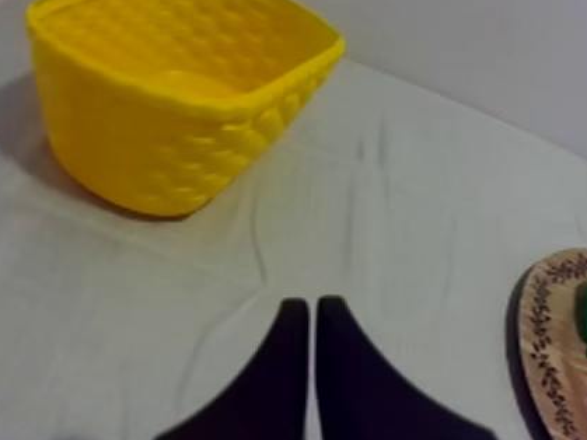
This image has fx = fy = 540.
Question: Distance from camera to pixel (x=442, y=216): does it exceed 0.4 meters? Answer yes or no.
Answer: Yes.

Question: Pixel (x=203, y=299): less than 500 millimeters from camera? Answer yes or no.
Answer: Yes.

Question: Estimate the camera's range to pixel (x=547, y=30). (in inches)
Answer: That's 24.0 inches.

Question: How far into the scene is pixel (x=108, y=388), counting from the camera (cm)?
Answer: Estimated at 28.3 centimeters.

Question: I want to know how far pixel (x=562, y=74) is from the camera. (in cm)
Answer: Approximately 64.1 centimeters.

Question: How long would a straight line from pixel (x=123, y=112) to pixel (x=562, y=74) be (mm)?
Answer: I get 583 millimeters.

